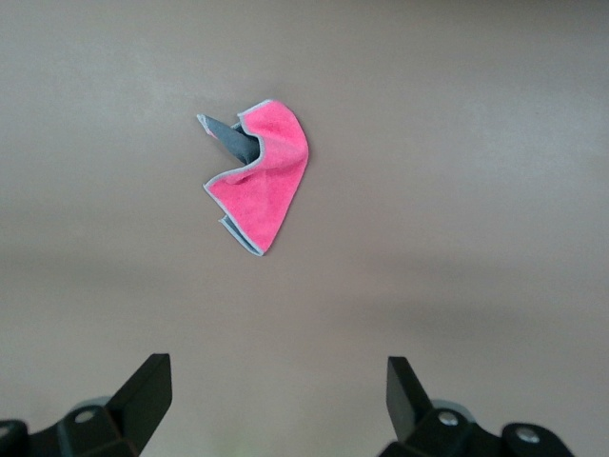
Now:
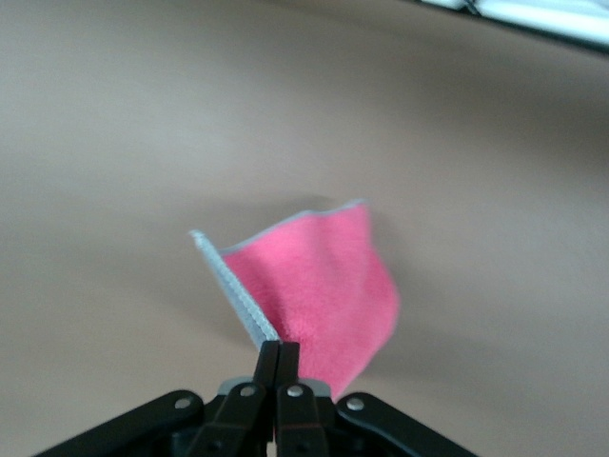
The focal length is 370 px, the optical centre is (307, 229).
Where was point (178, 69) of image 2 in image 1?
out of view
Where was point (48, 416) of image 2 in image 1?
[26, 257]
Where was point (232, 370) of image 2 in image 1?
[157, 197]
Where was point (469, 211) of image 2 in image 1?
[312, 41]
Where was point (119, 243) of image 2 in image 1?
[50, 110]
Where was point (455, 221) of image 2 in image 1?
[302, 50]
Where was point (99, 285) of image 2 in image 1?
[42, 147]
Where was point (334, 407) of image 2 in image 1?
on the gripper
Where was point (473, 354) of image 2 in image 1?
[333, 154]
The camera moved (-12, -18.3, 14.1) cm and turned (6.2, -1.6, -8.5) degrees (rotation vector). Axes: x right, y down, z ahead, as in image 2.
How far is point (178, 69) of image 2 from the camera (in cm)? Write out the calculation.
Same point in image 1: out of view, so can't triangulate
Estimated depth: about 40.1 cm
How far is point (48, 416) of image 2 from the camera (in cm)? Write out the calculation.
Same point in image 1: (26, 257)
Lens distortion: small
Without the rotation = (26, 257) rotated by (-6.2, 1.6, 8.5) degrees = (36, 256)
Shift in y = 256 - 416 = -160 px
Pixels from centre = 256 - 229 = 27 px
Depth = (focal length * move down - pixels from centre * move ahead) / shift = (370 * (-18.3) - 27 * 14.1) / (-160) = (-6771 - 380.7) / (-160) = -7151.7 / (-160) = 44.7 cm
